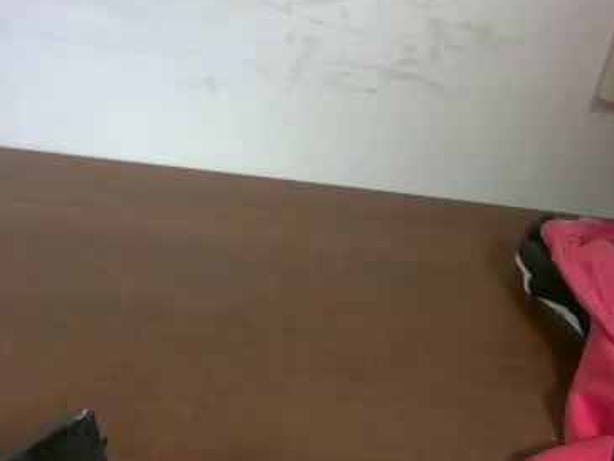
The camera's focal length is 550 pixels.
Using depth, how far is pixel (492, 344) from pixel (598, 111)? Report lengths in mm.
359 millimeters
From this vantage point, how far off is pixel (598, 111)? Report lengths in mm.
602 millimeters
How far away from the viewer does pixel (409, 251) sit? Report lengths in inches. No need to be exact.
21 inches
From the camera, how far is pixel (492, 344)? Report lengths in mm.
401 millimeters
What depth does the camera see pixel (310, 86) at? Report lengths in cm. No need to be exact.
60 centimeters
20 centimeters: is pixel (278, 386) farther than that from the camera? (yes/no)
yes
